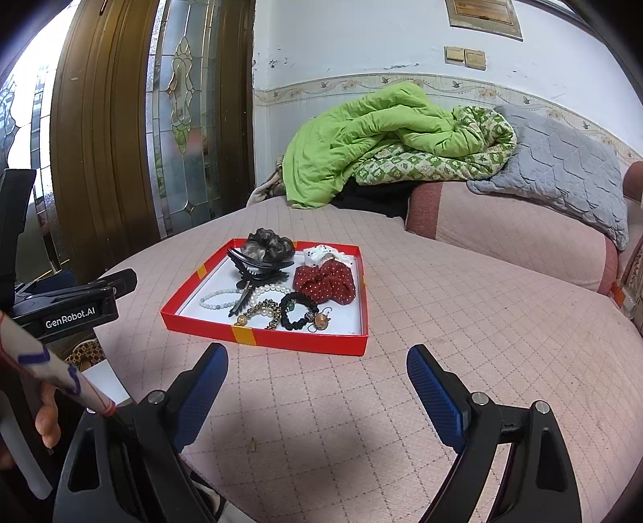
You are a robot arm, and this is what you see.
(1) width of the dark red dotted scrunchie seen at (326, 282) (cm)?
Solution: 8.4 cm
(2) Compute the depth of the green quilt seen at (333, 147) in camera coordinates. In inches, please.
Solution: 29.7 in
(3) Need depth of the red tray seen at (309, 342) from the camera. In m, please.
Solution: 0.259 m
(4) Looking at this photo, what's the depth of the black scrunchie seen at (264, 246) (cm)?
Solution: 42.5 cm
